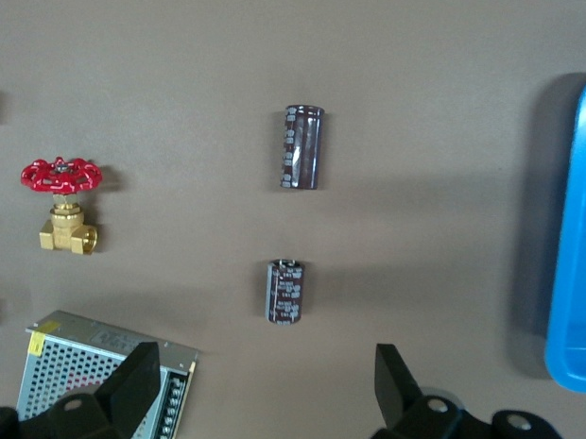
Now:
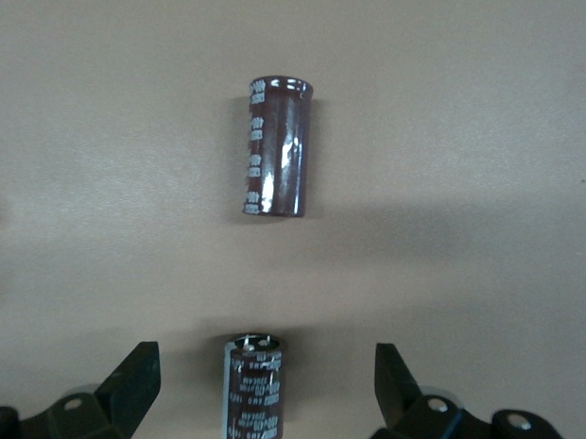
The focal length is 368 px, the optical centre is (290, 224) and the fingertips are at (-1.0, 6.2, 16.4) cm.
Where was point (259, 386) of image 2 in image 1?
[288, 287]
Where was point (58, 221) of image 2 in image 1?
[165, 188]
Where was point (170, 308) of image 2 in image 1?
[233, 243]
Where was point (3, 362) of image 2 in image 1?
[133, 272]
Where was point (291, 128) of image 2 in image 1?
[310, 137]
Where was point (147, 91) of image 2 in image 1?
[219, 107]
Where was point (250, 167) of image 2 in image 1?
[285, 159]
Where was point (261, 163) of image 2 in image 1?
[292, 157]
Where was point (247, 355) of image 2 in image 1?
[281, 269]
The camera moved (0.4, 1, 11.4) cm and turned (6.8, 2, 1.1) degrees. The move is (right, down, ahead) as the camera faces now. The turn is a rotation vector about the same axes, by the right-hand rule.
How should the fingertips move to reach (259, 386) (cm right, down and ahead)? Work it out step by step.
In image 1: (288, 287)
Lens distortion: small
Corrected for the turn = (288, 287) rotated by (-6.8, -2, -1.1) degrees = (277, 333)
Parallax in y = 333 - 386 = -53 px
Pixels from centre = 333 - 224 = 109 px
Depth = (focal length * move down - pixels from centre * move ahead) / parallax = (368 * 1 - 109 * 11.4) / (-53) = (368 - 1242.6) / (-53) = -874.6 / (-53) = 16.5 cm
Right of the camera = (x - centre x) * depth / focal length = (259 - 290) * 16.5 / 368 = -1.4 cm
Down from the camera = (y - centre y) * depth / focal length = (386 - 224) * 16.5 / 368 = 7.3 cm
Offset = (right, down, depth) - fingertips = (-1.4, 7.3, 16.5) - (-1.0, 6.2, 16.4) = (-0.4, 1.1, 0.1) cm
Between the fingers? maybe
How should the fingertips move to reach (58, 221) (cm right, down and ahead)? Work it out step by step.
In image 1: (165, 188)
Lens distortion: small
Corrected for the turn = (165, 188) rotated by (-6.8, -2, -1.1) degrees = (151, 234)
Parallax in x = 151 - 58 = 93 px
Pixels from centre = 151 - 290 = -139 px
Depth = (focal length * move right - pixels from centre * move ahead) / parallax = (368 * 0.4 - (-139) * 11.4) / 93 = (147.2 - (-1584.6)) / 93 = 1731.8 / 93 = 18.6 cm
Right of the camera: about -11.9 cm
Down from the camera: about -0.2 cm
Offset = (right, down, depth) - fingertips = (-11.9, -0.2, 18.6) - (-1.0, 6.2, 16.4) = (-10.9, -6.4, 2.2) cm
Between the fingers? no
